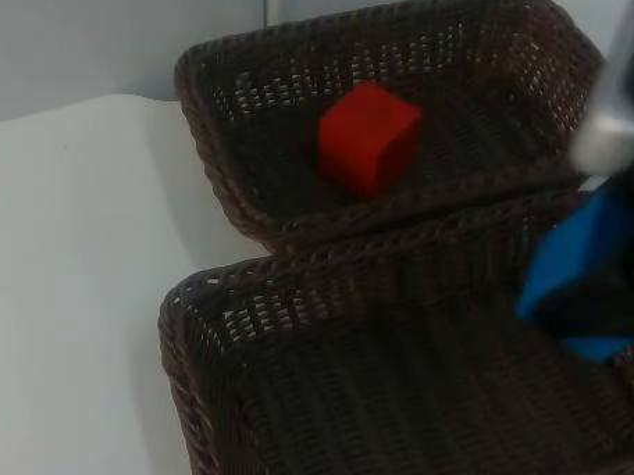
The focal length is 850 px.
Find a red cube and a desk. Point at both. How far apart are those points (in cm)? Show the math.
Red cube: pixel (367, 136), depth ≈ 55.6 cm
Desk: pixel (9, 334), depth ≈ 54.9 cm
Gap across the image ≈ 26.4 cm
Depth gap = 55.6 - 54.9 = 0.7 cm
Total distance = √(gap across the image² + depth gap²) = √(26.4² + 0.7²) = 26.4 cm
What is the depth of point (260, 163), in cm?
61.7
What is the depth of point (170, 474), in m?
0.495
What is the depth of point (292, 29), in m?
0.615
